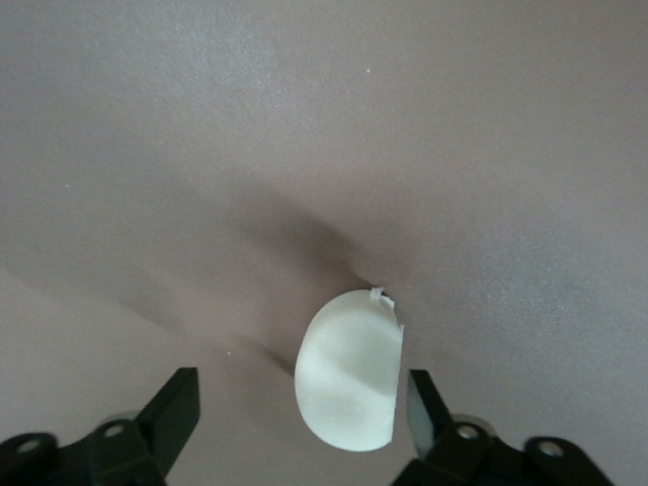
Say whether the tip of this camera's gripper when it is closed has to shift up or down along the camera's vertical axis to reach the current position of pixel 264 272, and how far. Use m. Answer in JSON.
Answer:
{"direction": "up", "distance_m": 0.050}

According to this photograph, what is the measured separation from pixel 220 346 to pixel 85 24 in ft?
0.499

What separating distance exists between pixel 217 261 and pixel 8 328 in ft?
0.368

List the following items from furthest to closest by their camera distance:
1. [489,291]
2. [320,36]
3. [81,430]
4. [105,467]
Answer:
[81,430], [489,291], [320,36], [105,467]

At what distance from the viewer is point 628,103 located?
164 mm

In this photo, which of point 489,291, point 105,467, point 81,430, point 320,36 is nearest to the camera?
point 105,467

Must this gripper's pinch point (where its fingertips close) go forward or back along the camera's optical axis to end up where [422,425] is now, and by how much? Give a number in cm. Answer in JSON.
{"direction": "back", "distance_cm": 3.6}

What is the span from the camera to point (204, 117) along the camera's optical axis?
0.168 metres

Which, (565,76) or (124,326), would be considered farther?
(124,326)

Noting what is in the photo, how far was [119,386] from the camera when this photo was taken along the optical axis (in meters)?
0.199

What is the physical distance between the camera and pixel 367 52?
16.1 cm

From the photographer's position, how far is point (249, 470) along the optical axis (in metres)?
0.208

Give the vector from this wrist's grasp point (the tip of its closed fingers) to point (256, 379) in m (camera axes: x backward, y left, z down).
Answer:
(-0.032, 0.025, 0.004)

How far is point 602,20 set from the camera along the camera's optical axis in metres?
0.157

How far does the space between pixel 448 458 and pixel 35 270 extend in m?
0.196

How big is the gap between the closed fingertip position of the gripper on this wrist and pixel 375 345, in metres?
0.038

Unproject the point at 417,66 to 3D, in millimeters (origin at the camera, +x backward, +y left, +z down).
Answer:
(-162, -38, -75)

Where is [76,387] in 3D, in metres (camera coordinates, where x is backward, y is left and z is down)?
(-0.199, 0.129, 0.072)

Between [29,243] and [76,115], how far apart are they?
0.065 m

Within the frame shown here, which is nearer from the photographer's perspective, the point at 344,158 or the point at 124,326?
the point at 344,158

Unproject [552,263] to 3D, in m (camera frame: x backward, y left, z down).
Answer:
(-0.180, -0.104, 0.008)

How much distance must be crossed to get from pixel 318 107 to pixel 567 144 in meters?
0.108

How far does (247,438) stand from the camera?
204 millimetres

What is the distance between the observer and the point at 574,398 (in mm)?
195

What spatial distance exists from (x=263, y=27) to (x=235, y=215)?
0.079m

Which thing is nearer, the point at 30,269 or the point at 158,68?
the point at 158,68

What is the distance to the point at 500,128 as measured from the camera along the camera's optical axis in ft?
0.547
